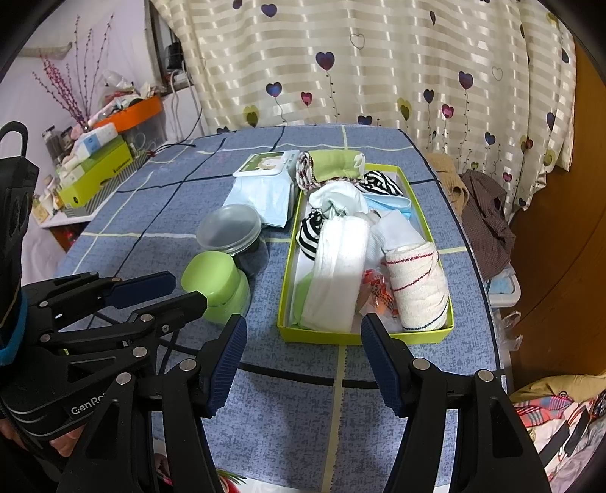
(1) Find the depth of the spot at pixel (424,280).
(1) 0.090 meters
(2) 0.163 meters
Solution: 2
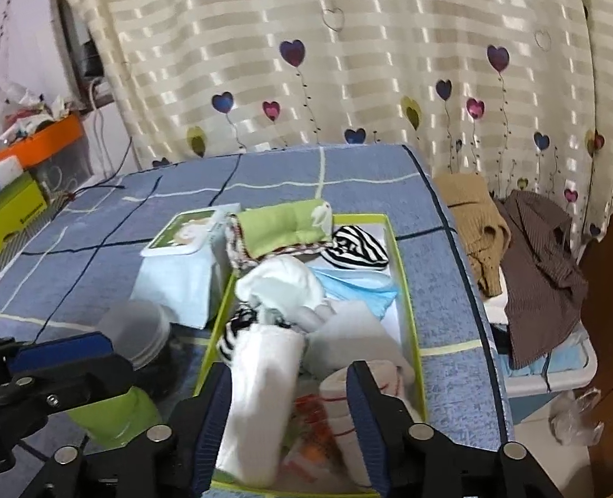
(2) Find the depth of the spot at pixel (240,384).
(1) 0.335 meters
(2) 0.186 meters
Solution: 2
